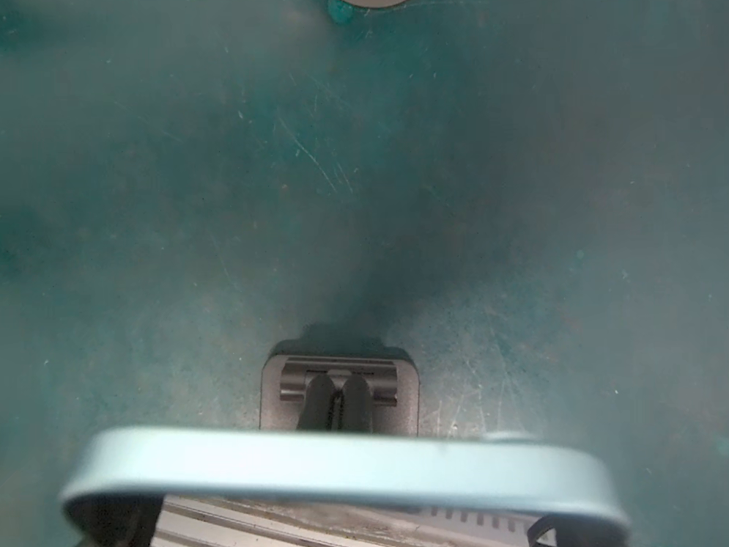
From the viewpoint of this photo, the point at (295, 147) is 230 mm away.
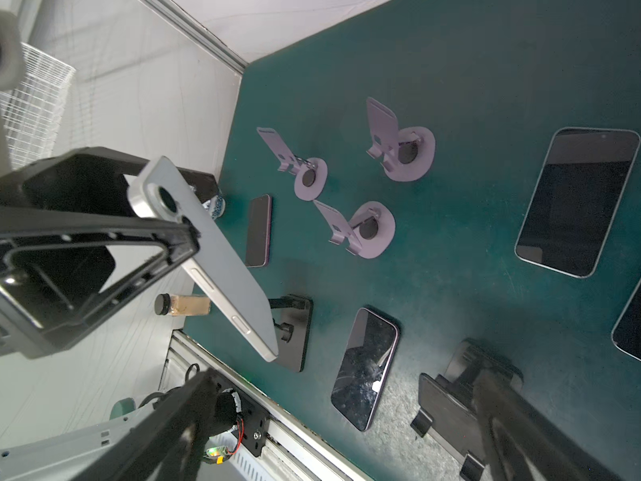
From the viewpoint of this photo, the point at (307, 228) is 527 mm away.
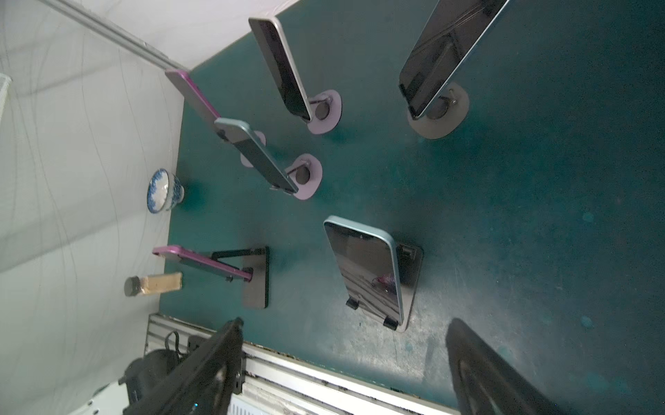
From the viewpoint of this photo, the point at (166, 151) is 744 mm away.
